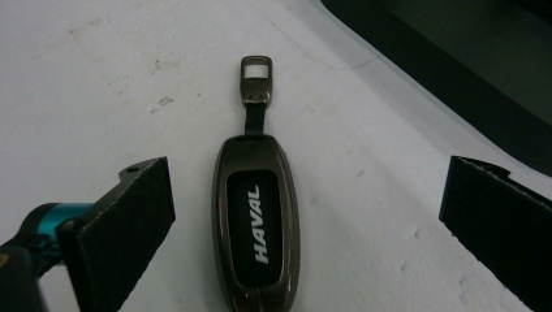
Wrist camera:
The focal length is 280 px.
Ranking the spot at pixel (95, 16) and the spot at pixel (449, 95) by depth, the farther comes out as the spot at pixel (95, 16).
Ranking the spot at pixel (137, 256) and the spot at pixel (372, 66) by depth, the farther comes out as the spot at pixel (372, 66).
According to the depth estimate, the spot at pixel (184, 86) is 185 mm from the camera.
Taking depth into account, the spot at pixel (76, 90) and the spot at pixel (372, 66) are 199 mm apart.
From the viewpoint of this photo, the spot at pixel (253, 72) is 186 mm away.
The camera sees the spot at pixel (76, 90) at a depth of 181 mm.
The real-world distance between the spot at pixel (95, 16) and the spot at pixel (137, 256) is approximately 219 mm.
